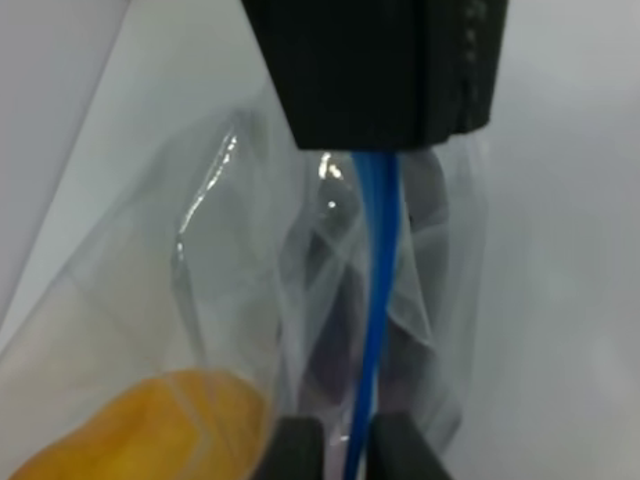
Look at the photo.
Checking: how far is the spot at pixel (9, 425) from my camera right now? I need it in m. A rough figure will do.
Roughly 0.37 m
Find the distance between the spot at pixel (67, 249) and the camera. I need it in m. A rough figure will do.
Roughly 0.39 m
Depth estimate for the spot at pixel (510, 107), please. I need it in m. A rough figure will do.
Roughly 0.26 m
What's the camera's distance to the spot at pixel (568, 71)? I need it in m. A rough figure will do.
Roughly 0.25 m
